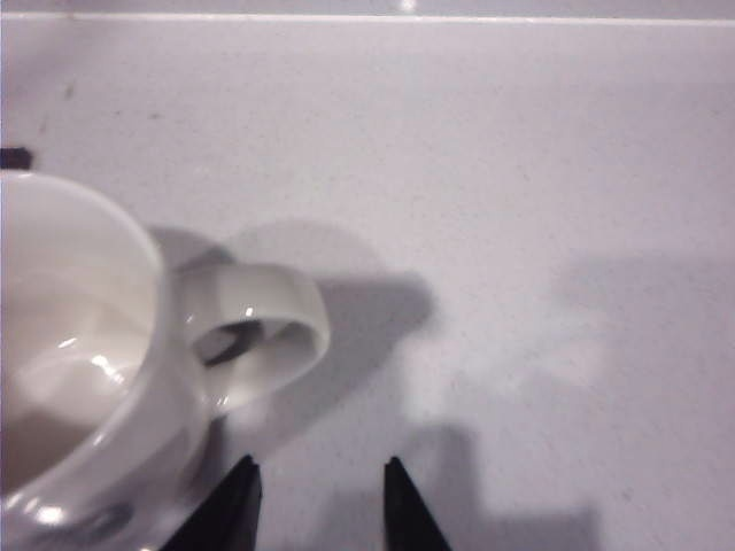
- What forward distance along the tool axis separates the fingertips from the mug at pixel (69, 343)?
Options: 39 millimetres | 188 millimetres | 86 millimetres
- 86 millimetres
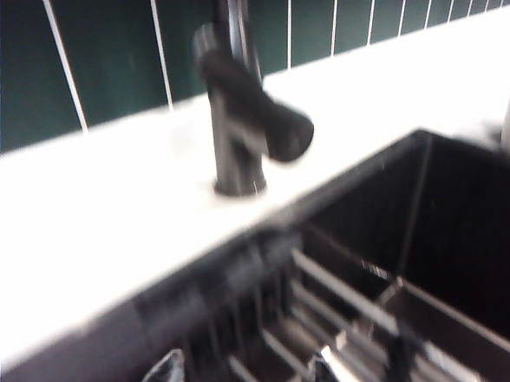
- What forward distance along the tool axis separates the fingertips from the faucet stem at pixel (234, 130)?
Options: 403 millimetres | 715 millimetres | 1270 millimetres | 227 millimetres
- 227 millimetres
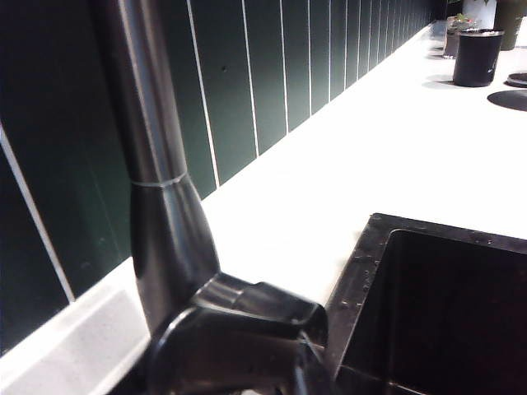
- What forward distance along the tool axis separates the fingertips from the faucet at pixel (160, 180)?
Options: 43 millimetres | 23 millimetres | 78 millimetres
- 78 millimetres
